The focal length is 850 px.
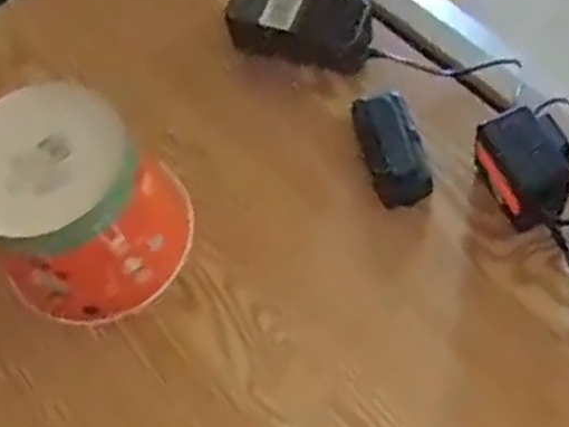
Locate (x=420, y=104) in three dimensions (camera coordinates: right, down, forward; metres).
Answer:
(0.124, -0.099, 0.769)

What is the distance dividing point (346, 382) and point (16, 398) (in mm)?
266

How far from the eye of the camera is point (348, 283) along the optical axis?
2.338 feet

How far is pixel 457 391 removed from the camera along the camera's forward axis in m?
0.665

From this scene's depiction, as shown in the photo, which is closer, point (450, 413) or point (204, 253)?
point (450, 413)

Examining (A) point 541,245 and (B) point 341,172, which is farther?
(B) point 341,172

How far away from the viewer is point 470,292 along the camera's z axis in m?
0.697

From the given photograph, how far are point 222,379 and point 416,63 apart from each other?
1.109 ft

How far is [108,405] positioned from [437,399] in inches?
10.27

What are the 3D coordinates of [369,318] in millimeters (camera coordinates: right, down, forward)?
(71, 86, 700)

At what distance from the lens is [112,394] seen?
2.273 feet

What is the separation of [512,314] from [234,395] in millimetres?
232

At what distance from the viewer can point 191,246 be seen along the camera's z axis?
0.748 m

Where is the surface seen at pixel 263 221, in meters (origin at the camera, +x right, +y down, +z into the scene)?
(-0.017, 0.007, 0.738)

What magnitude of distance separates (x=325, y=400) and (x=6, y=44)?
494mm

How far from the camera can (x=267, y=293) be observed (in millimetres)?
722

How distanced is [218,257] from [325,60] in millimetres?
208

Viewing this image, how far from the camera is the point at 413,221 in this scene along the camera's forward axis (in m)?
0.730

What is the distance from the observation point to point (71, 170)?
0.643 metres

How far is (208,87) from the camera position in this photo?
805 millimetres

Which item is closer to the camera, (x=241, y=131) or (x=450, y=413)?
(x=450, y=413)
